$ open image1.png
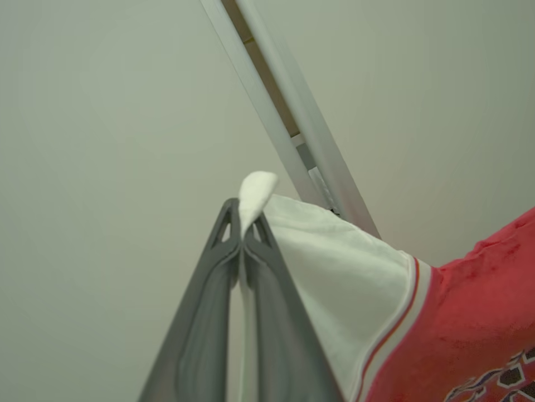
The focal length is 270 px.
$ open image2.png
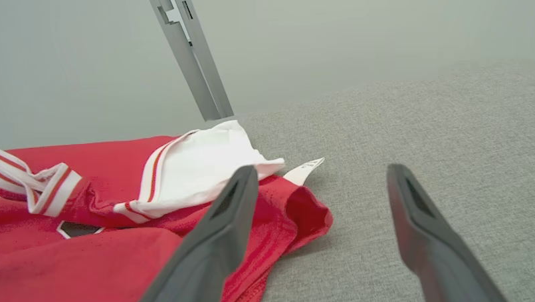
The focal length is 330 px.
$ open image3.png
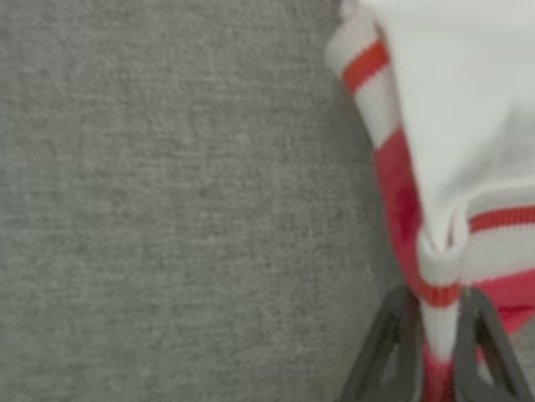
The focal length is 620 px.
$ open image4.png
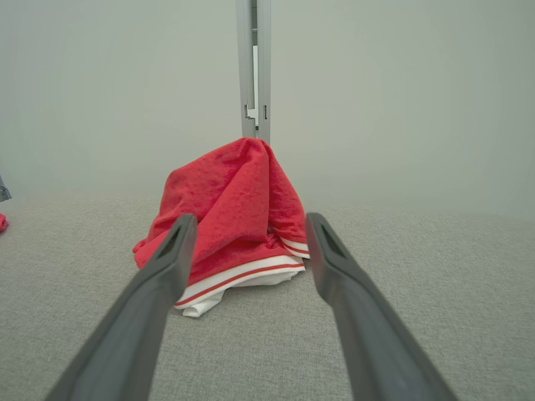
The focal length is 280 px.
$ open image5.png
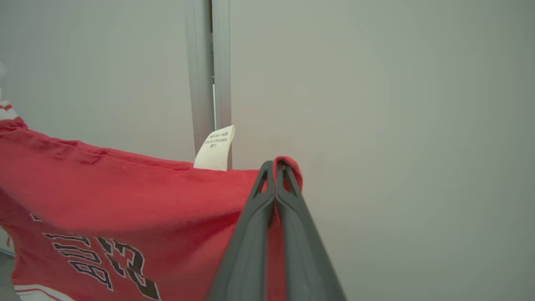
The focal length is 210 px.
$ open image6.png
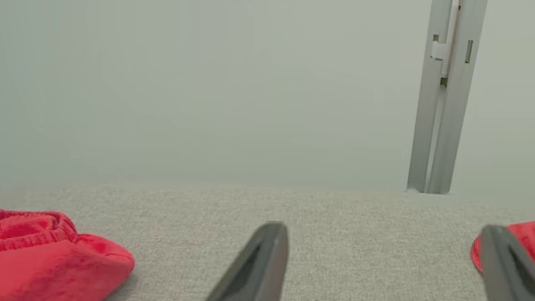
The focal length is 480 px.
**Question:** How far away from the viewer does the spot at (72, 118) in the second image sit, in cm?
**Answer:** I'd estimate 82.9 centimeters.

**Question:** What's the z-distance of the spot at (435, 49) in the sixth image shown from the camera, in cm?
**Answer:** 74.7 centimeters or so.

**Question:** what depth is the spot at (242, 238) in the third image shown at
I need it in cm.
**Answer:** 10.8 centimeters from the camera.

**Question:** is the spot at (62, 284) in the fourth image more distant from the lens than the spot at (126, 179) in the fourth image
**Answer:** No

